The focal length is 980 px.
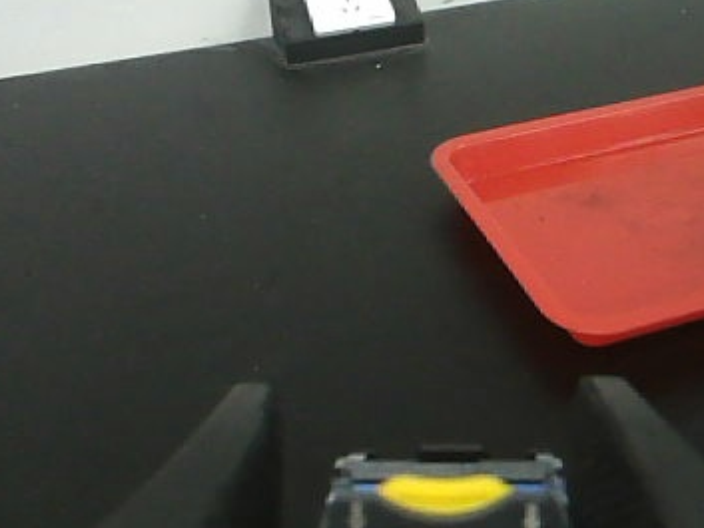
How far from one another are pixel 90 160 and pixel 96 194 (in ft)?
0.203

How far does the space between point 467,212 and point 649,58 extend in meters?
0.336

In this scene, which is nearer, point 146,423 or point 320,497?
point 320,497

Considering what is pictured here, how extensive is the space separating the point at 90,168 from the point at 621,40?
1.764 ft

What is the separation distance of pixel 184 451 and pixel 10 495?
19.26 inches

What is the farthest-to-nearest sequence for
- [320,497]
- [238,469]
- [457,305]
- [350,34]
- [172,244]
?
[350,34] > [172,244] > [457,305] > [320,497] > [238,469]

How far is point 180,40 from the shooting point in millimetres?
1062

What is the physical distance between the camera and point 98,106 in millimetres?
958

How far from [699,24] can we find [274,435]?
100.3cm

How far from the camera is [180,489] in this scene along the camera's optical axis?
0.092 metres

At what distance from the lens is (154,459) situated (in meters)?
0.558

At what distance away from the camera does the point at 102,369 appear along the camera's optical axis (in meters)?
0.626

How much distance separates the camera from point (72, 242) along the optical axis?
2.485 feet

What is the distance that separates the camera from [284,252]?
28.19 inches

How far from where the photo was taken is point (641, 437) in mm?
101

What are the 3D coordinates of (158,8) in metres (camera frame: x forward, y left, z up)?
(1.039, 0.202, 0.268)

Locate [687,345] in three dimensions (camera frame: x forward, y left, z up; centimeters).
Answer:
(58.6, -20.2, -5.0)

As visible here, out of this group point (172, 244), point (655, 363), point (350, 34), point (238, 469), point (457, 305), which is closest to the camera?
point (238, 469)

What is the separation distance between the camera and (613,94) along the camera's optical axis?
34.85 inches

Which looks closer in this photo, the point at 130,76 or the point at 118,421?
the point at 118,421

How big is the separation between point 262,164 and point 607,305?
0.337m

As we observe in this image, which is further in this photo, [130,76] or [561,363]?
[130,76]

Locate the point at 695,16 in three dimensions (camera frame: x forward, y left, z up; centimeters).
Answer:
(102.7, -37.0, 26.7)
